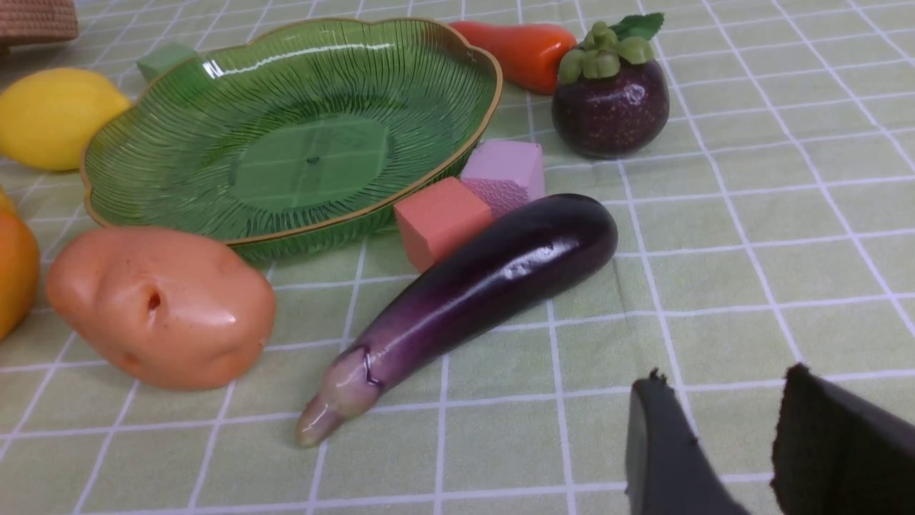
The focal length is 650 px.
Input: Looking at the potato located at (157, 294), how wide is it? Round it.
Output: About 6 cm, judging by the image.
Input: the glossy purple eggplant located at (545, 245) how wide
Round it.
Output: Best guess: 3 cm.
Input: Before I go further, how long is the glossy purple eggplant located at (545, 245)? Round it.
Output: Roughly 15 cm at its longest.
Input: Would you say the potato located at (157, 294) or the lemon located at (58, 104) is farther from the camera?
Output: The lemon.
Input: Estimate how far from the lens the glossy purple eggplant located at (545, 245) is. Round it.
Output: I'd estimate 28 cm.
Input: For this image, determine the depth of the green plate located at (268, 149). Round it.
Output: About 43 cm.
